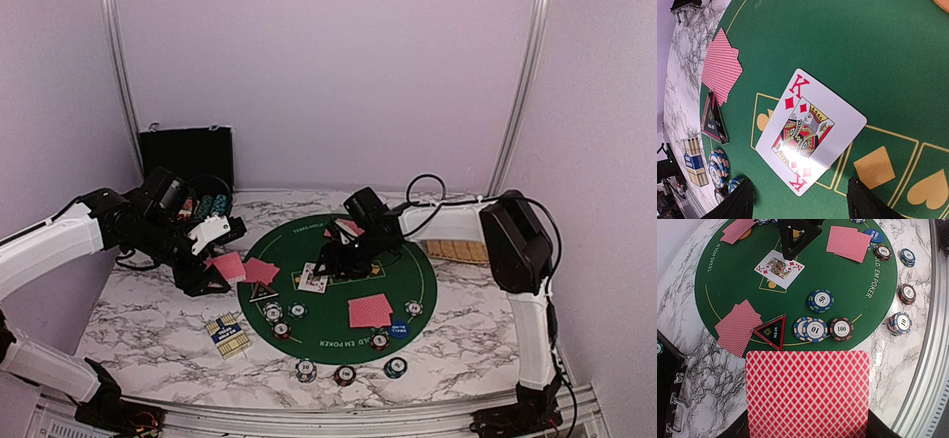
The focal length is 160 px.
**Question:** What move do the gripper fingers need, in their own frame, to reach the card located at x=809, y=130 (m)?
**Answer:** Right by 0.007 meters, up by 0.023 meters, forward by 0.033 meters.

